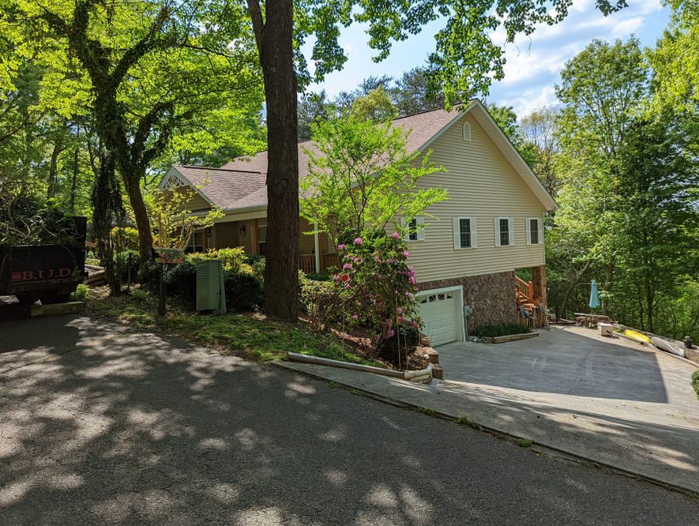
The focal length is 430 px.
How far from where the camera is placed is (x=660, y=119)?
2016cm

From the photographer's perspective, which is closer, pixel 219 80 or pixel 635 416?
pixel 635 416

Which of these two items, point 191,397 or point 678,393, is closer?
point 191,397

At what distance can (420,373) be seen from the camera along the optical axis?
6.82 metres

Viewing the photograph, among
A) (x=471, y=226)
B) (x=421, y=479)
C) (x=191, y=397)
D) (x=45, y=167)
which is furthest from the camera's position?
(x=45, y=167)

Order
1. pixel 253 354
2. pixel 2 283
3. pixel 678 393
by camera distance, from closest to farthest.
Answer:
pixel 253 354 < pixel 2 283 < pixel 678 393

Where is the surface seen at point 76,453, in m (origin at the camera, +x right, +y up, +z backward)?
(-2.00, -1.39, -3.15)

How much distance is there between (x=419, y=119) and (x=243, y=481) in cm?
1610

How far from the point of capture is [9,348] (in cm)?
585

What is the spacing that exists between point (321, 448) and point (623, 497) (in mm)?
2018

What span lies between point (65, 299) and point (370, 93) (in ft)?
86.8

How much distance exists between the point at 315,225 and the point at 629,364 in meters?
10.7

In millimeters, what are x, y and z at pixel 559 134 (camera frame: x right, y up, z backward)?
(12647, 7737, -25774)

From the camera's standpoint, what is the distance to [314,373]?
4959 millimetres

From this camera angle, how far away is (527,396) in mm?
7380

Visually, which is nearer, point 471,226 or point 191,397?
point 191,397

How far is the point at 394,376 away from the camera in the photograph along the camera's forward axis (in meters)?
6.08

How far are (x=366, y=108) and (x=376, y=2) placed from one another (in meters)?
19.1

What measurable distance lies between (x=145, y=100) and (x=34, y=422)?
1162 cm

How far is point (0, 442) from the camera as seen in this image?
3.30 meters

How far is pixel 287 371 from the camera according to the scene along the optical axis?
5.10 metres

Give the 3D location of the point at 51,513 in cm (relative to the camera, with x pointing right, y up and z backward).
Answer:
(-171, -144, -248)

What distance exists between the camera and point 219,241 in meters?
19.2
